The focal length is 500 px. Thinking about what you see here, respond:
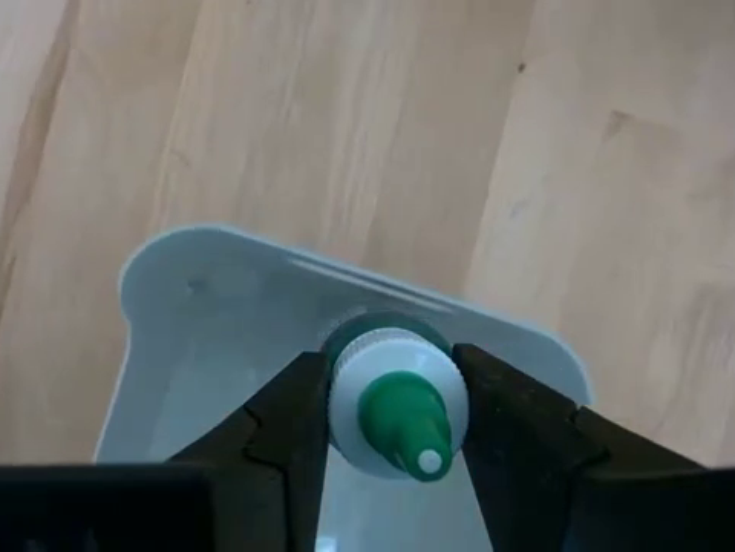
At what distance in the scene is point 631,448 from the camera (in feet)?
0.212

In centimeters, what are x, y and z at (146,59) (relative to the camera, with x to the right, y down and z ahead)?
(-9.3, -9.1, 20.4)

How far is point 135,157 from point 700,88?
0.258 m

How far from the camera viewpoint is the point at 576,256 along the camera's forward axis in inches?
9.10

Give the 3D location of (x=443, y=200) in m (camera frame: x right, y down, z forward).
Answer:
(0.033, -0.033, 0.222)

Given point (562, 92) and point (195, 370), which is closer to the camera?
point (195, 370)

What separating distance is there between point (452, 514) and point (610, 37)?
0.224m

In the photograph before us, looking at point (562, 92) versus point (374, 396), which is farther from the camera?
point (562, 92)

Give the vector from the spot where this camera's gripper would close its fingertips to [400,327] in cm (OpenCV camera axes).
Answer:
(0.2, -0.9, -0.5)

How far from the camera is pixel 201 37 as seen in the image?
0.207 m

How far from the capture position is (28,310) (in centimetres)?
19.7

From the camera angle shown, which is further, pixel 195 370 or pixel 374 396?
pixel 195 370

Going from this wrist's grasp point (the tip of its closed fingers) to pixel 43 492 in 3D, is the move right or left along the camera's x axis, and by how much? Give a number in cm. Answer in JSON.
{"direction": "left", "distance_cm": 2.9}

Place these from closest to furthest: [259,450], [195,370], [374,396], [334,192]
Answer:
1. [259,450]
2. [374,396]
3. [195,370]
4. [334,192]

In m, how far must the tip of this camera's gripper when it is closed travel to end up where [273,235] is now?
0.119

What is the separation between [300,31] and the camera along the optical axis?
213 mm

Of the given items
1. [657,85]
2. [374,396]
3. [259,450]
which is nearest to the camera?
[259,450]

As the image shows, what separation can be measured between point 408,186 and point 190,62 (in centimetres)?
10.6

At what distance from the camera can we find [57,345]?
0.199 m

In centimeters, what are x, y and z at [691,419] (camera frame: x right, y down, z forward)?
(15.2, 6.7, 23.9)

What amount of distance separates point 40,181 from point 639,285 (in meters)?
0.266

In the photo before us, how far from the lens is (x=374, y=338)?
0.314 feet

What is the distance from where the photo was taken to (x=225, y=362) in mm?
188

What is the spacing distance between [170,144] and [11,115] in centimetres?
6.5

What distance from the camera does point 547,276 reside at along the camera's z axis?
229mm

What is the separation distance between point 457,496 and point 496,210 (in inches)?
4.91

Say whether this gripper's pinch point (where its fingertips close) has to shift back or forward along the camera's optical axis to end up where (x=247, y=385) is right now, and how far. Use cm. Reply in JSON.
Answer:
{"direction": "forward", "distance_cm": 8.3}
